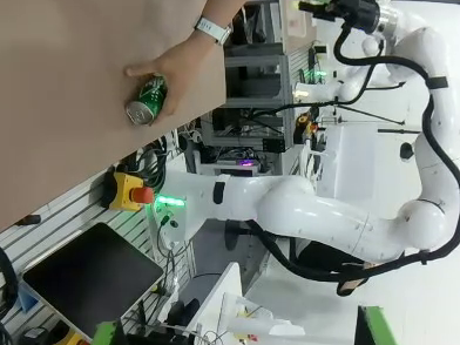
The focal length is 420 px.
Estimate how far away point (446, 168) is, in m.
0.819
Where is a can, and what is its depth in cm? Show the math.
Position in the image: (143, 108)
Endpoints: (132, 122), (164, 83)
Size in the image = sqrt((164 - 132)^2 + (122 - 83)^2) = 50 px
Real size ≈ 9.2 cm
Distance from the camera = focal length * real size / size in the image = 420 * 9.2 / 50 = 77.3 cm
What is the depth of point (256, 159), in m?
3.207
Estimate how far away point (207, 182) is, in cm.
107.4
